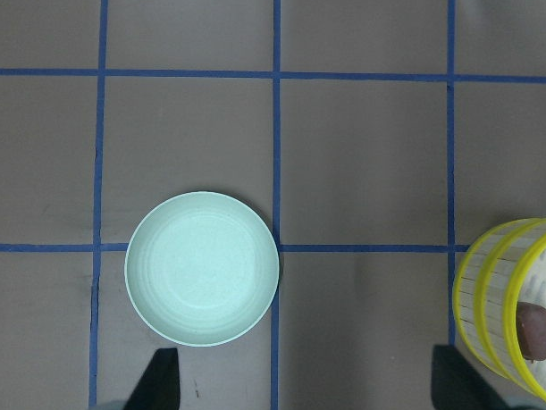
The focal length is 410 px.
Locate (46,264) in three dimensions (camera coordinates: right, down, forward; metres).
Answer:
(-0.304, 0.081, 0.555)

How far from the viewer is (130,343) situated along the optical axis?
0.552 meters

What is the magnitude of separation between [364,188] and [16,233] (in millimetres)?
476

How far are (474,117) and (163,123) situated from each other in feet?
1.425

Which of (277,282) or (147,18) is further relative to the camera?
(147,18)

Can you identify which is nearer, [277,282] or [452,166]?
[277,282]

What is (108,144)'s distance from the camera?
56.6 cm

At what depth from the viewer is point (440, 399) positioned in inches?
5.53

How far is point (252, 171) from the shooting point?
0.569 m

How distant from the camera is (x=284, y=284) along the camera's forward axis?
0.561m

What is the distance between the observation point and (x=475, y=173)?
0.576 m

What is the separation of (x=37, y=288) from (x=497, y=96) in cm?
68.7

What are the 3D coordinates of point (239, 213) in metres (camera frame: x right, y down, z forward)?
(-0.044, 0.012, 0.552)

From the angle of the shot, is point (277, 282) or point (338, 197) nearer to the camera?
point (277, 282)

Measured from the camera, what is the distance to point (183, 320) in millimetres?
546

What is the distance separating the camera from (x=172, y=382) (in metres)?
0.139

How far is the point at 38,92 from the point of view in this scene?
56.6 centimetres

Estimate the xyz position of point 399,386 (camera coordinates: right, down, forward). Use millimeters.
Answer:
(171, 245, 558)

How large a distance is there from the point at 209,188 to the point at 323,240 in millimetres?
172

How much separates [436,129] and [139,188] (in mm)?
419

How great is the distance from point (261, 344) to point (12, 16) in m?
0.568
